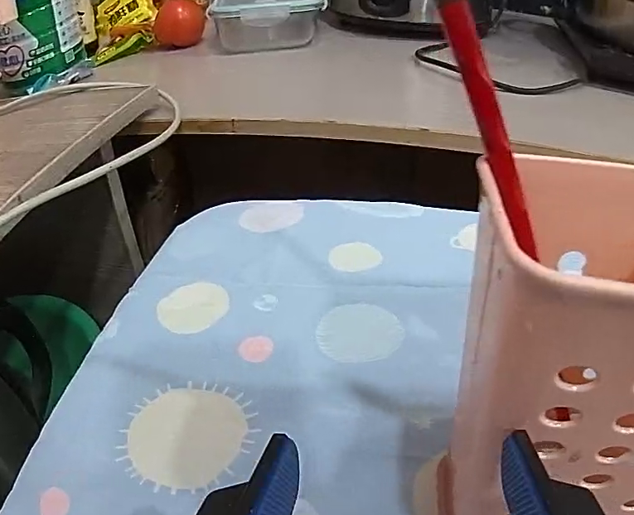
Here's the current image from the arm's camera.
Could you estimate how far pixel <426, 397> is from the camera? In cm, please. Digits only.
24.0

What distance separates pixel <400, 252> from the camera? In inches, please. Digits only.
13.2

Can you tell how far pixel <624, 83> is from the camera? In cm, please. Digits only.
52.7

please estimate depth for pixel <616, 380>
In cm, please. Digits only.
9.3

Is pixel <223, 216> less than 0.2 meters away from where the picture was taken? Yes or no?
no

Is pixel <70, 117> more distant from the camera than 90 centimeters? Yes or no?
no

